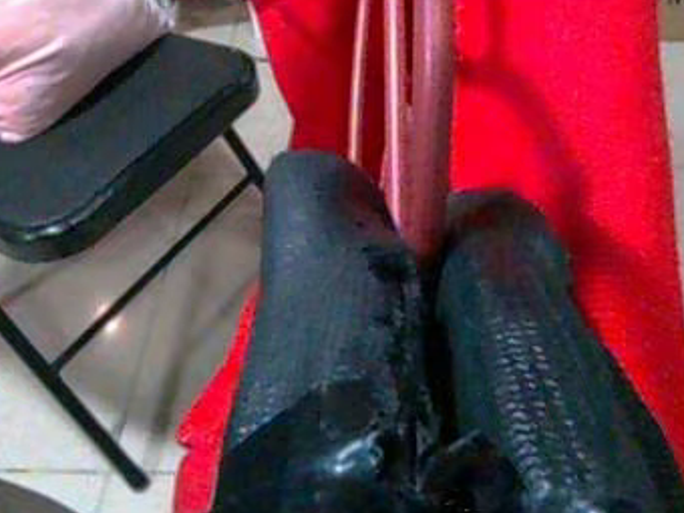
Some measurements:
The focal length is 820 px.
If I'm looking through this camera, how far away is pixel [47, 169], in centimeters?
around 88.1 centimeters
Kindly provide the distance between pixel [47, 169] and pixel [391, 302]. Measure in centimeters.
around 88.2 centimeters
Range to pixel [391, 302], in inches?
around 2.6 inches
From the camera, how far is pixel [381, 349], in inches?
around 2.5 inches
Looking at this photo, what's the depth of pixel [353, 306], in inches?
around 2.6 inches
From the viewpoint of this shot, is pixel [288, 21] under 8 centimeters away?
no
